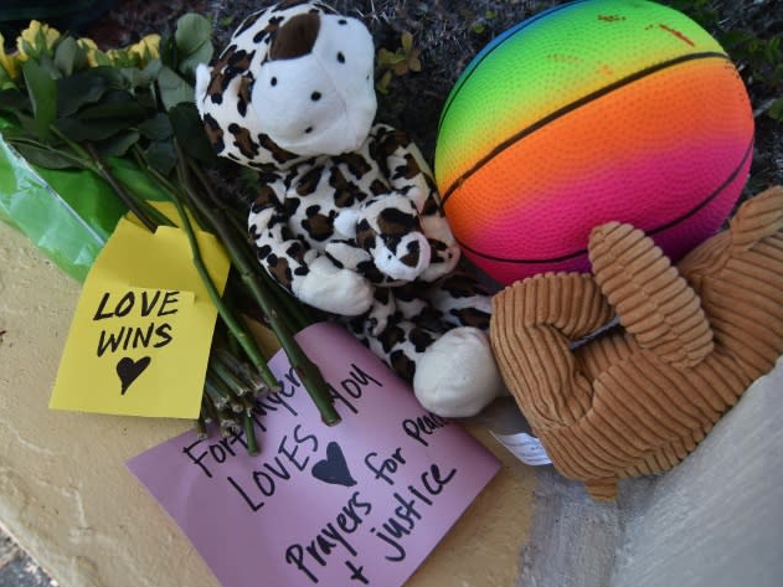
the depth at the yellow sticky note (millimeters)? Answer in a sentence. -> By my estimate, the yellow sticky note is 589 millimetres from the camera.
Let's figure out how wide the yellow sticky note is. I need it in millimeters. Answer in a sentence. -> The real-world width of the yellow sticky note is close to 98 millimetres.
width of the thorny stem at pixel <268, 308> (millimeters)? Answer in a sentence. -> Width-wise, the thorny stem at pixel <268, 308> comes in at 7 millimetres.
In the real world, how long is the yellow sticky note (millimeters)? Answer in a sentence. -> Measured end to end, the yellow sticky note is approximately 140 millimetres.
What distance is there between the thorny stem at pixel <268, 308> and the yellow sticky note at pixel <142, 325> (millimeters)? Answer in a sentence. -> Taking depth into account, the thorny stem at pixel <268, 308> and the yellow sticky note at pixel <142, 325> are 92 millimetres apart.
